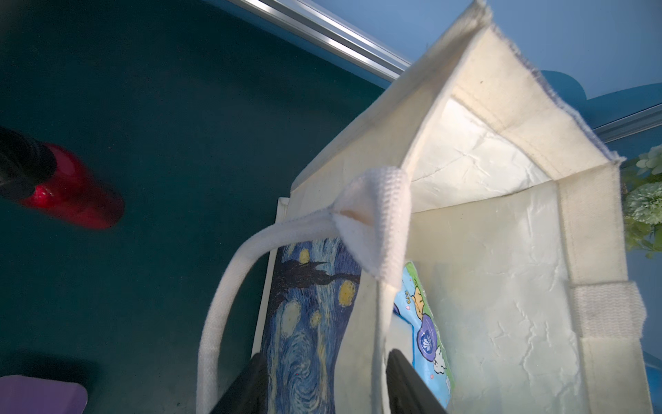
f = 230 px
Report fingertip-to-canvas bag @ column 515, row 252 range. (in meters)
0.198 m
